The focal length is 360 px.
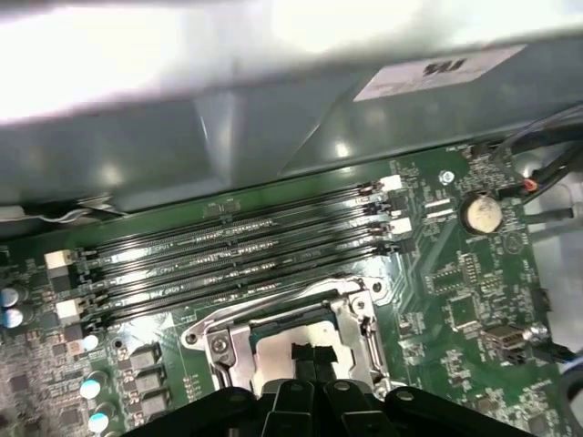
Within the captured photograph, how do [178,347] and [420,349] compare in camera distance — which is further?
[420,349]

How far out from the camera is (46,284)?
0.528ft

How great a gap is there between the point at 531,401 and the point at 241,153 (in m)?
0.21

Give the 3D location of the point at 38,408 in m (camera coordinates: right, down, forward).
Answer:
(-0.113, 0.083, 0.159)

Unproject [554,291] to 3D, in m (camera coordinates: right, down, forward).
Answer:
(0.163, 0.043, 0.221)

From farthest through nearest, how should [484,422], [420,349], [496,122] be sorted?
[420,349] > [496,122] > [484,422]

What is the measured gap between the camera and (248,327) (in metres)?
0.17

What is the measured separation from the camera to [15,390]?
0.515 ft

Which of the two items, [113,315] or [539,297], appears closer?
[113,315]

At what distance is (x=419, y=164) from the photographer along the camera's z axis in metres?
0.19

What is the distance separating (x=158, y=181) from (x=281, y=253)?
68mm

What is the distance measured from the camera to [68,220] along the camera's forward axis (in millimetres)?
147

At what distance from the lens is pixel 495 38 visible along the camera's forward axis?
0.206 feet

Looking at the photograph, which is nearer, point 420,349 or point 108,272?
point 108,272

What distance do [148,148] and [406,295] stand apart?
5.89 inches

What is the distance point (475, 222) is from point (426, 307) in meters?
0.05

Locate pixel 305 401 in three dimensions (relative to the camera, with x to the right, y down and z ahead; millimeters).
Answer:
(4, 51, 103)

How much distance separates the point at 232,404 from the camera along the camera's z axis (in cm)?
10.1

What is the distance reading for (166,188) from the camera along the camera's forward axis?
0.510 feet

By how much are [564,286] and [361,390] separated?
18.4 centimetres

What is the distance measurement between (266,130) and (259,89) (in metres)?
0.03

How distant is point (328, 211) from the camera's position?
0.596 feet

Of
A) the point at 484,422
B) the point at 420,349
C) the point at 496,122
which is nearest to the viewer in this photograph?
the point at 484,422
